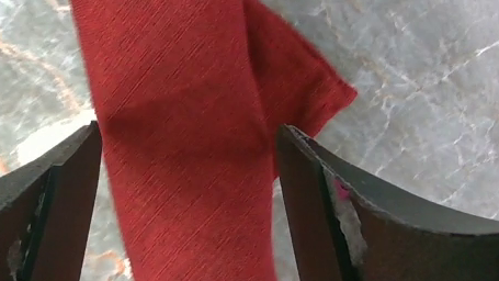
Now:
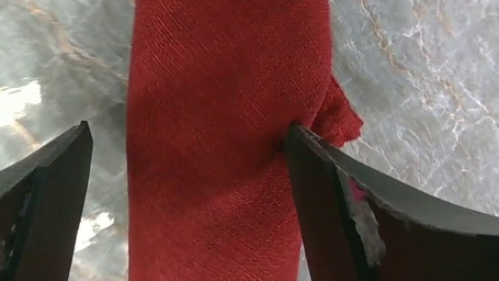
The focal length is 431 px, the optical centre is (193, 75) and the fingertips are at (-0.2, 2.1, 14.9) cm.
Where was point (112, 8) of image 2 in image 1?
[33, 8]
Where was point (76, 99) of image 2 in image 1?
[13, 89]
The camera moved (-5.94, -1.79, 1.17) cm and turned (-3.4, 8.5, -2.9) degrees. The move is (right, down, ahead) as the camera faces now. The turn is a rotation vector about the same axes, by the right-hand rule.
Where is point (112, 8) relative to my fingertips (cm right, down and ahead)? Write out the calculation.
Same point in image 1: (33, 8)
Lens distortion: small
Without the rotation = (33, 8) rotated by (3.4, -8.5, 2.9) degrees = (-42, -35)
Disparity in x = -42 - 112 = -154 px
Pixels from centre = -42 - 193 = -235 px
Depth = (focal length · move right - pixels from centre · move ahead) / disparity = (431 · (-5.94) - (-235) · 1.17) / (-154) = (-2560.14 - (-274.95)) / (-154) = -2285.19 / (-154) = 14.8 cm
Right of the camera = (x - centre x) · depth / focal length = (112 - 193) · 14.8 / 431 = -2.8 cm
Down from the camera = (y - centre y) · depth / focal length = (8 - 75) · 14.8 / 431 = -2.3 cm
Offset = (right, down, depth) - fingertips = (-2.8, -2.3, 14.8) - (-0.2, 2.1, 14.9) = (-2.6, -4.4, -0.1) cm
Between the fingers? no
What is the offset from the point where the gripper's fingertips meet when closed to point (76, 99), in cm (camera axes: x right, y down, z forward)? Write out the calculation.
Same point in image 1: (13, 89)
Lens distortion: small
Without the rotation = (13, 89) rotated by (3.4, -8.5, 2.9) degrees = (-68, 52)
Disparity in x = -68 - 76 = -144 px
Pixels from centre = -68 - 193 = -261 px
Depth = (focal length · move right - pixels from centre · move ahead) / disparity = (431 · (-5.94) - (-261) · 1.17) / (-144) = (-2560.14 - (-305.37)) / (-144) = -2254.77 / (-144) = 15.7 cm
Right of the camera = (x - centre x) · depth / focal length = (76 - 193) · 15.7 / 431 = -4.3 cm
Down from the camera = (y - centre y) · depth / focal length = (99 - 75) · 15.7 / 431 = 0.9 cm
Offset = (right, down, depth) - fingertips = (-4.3, 0.9, 15.7) - (-0.2, 2.1, 14.9) = (-4.1, -1.2, 0.8) cm
Between the fingers? maybe
